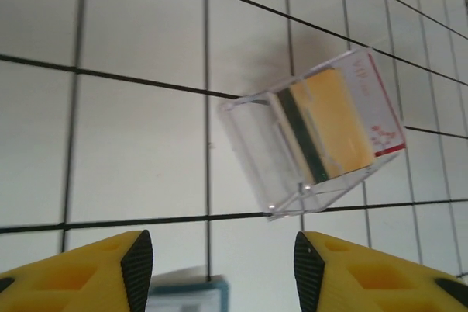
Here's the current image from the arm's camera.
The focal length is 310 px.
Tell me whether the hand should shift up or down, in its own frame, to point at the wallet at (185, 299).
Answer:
You'd move down.
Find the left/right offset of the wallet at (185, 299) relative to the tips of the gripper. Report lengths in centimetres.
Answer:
Just about 2.4 cm to the left.
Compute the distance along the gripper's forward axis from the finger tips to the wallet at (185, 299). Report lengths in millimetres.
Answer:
The wallet at (185, 299) is 66 mm ahead.
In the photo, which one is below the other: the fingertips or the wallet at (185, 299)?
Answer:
The wallet at (185, 299) appears below the fingertips in the photo.
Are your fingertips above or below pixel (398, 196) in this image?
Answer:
The fingertips appear below pixel (398, 196) in the image.
